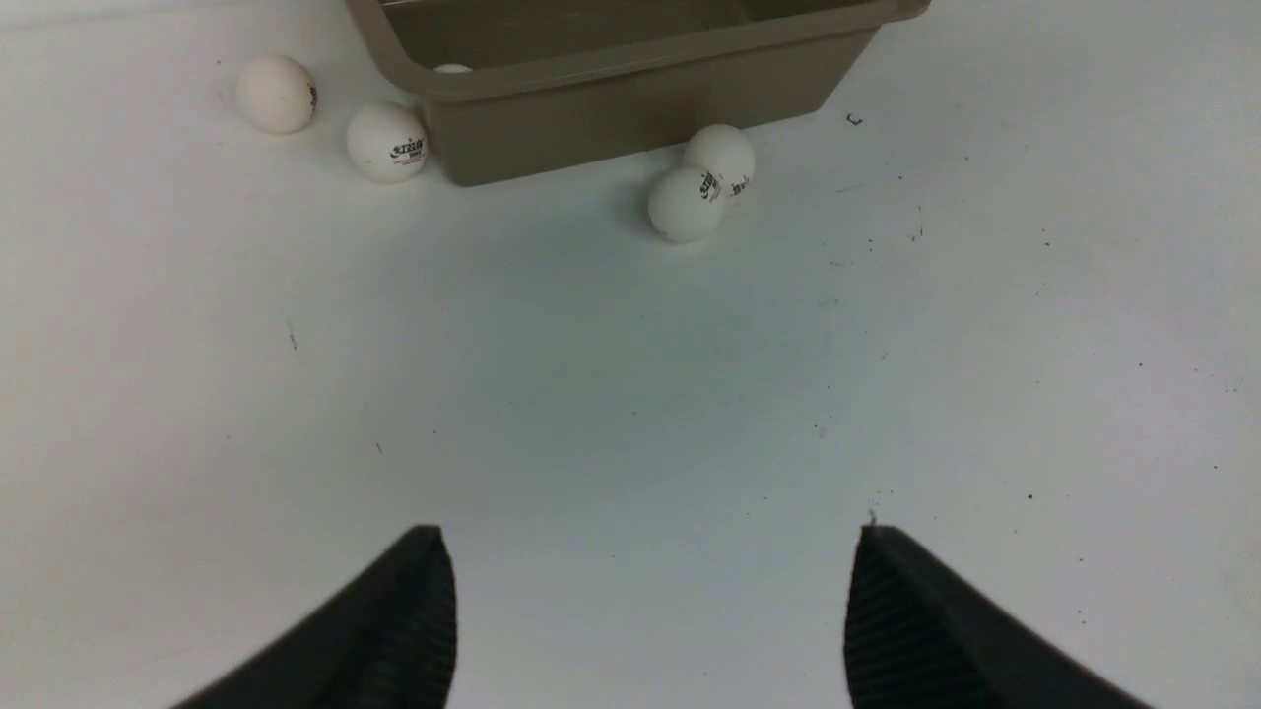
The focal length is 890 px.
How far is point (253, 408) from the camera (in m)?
0.379
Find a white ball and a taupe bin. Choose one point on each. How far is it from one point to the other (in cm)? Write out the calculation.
White ball: at (278, 96), depth ≈ 46.0 cm
Taupe bin: at (606, 77), depth ≈ 42.1 cm
Difference across the image ≈ 17.0 cm
Depth difference = 46.0 - 42.1 = 3.9 cm
Straight-line distance = sqrt(difference across the image^2 + depth difference^2) = sqrt(17.0^2 + 3.9^2) = 17.4 cm
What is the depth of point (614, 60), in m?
0.411
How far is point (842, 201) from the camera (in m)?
0.513
